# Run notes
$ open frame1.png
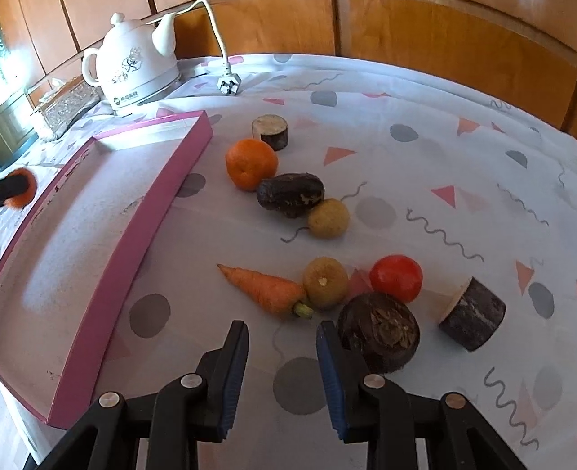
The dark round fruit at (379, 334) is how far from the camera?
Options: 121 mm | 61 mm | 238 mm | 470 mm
121 mm

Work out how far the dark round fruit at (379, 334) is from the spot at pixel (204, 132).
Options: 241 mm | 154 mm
241 mm

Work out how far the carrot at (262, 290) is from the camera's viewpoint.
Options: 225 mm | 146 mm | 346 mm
146 mm

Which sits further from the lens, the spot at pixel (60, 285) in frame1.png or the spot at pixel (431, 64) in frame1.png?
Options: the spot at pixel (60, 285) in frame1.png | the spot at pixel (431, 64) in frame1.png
the spot at pixel (431, 64) in frame1.png

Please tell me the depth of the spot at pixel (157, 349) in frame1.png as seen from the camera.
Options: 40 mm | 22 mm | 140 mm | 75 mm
140 mm

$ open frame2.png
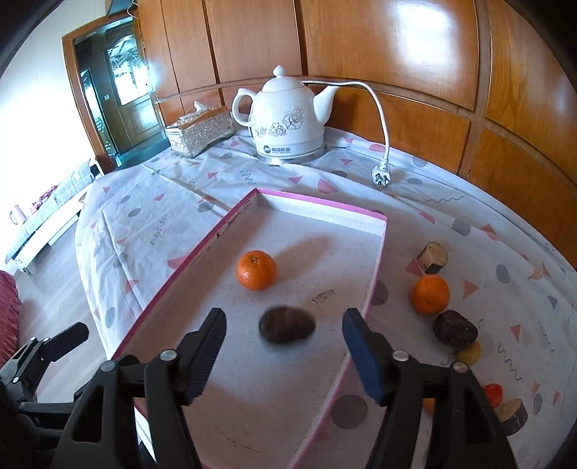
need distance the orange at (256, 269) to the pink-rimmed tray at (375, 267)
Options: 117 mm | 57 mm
117 mm

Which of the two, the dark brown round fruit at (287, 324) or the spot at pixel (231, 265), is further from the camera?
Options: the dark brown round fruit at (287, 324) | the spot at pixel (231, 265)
the spot at pixel (231, 265)

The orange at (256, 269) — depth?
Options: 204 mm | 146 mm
204 mm

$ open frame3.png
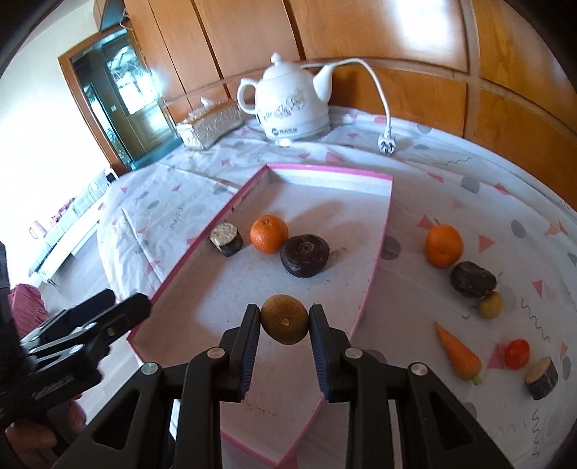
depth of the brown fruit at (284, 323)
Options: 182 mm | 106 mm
106 mm

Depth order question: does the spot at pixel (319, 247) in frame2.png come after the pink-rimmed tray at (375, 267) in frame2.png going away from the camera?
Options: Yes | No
Yes

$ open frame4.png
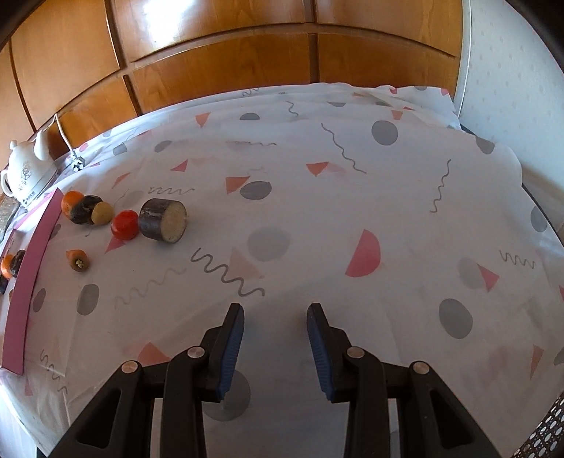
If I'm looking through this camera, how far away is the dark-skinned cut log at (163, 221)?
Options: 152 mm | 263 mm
152 mm

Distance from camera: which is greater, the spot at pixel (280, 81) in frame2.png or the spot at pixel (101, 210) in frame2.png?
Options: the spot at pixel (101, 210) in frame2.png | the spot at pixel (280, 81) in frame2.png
the spot at pixel (101, 210) in frame2.png

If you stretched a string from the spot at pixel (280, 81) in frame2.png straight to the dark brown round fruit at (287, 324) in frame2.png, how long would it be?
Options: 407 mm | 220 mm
407 mm

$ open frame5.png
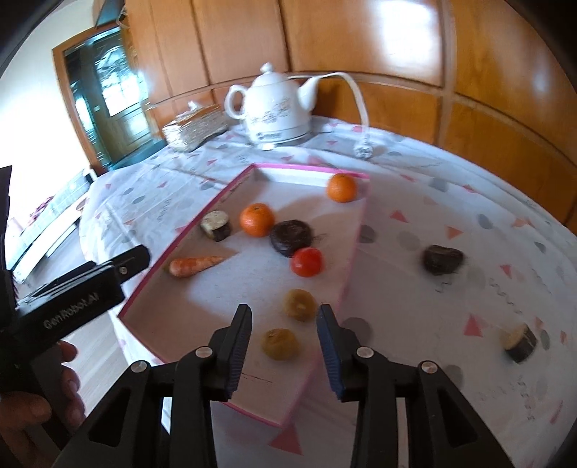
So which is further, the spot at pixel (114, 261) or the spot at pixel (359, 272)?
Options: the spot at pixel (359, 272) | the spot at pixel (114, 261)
the spot at pixel (359, 272)

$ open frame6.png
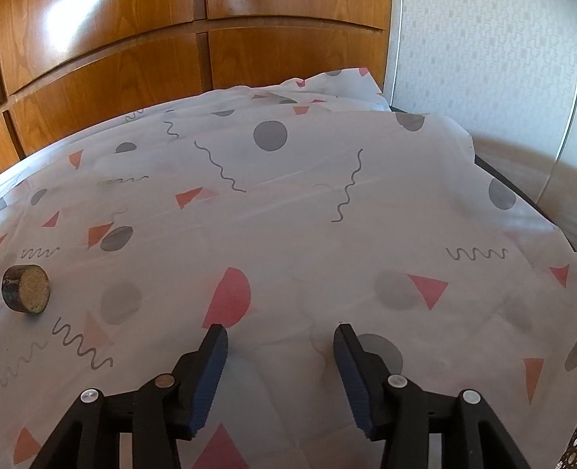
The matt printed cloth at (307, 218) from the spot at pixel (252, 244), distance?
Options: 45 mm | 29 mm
45 mm

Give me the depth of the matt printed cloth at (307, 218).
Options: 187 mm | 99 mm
187 mm

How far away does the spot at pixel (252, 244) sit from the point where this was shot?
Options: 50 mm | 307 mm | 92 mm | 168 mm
168 mm

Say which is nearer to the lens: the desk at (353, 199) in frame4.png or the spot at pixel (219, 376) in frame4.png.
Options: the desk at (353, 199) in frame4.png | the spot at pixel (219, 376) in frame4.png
the spot at pixel (219, 376) in frame4.png

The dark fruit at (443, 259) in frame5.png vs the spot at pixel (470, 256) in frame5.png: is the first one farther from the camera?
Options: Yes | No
No

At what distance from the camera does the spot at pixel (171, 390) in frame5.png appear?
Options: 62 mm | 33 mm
62 mm

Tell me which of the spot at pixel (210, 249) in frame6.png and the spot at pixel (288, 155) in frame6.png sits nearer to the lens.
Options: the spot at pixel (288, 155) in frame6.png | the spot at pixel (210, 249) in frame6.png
the spot at pixel (210, 249) in frame6.png

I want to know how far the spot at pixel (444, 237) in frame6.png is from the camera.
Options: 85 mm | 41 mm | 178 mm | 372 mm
178 mm

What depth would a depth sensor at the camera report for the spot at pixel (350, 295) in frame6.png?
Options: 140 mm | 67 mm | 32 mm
140 mm

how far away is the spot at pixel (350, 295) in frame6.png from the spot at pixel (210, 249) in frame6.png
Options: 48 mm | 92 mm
92 mm

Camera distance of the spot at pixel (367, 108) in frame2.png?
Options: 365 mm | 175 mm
365 mm

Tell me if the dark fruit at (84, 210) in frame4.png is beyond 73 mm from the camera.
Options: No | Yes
Yes

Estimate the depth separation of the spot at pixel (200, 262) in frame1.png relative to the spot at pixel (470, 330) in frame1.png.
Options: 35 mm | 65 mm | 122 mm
65 mm

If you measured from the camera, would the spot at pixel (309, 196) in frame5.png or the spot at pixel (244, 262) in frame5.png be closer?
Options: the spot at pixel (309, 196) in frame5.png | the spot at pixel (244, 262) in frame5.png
the spot at pixel (244, 262) in frame5.png

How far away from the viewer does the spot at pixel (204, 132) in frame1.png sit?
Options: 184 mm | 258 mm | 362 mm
258 mm

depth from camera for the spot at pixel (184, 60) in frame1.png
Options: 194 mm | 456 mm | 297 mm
456 mm

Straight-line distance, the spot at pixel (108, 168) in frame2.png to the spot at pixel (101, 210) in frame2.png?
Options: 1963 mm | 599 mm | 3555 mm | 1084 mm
1963 mm

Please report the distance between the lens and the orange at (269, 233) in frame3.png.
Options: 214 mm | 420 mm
214 mm

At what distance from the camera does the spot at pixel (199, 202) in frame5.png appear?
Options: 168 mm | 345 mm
345 mm

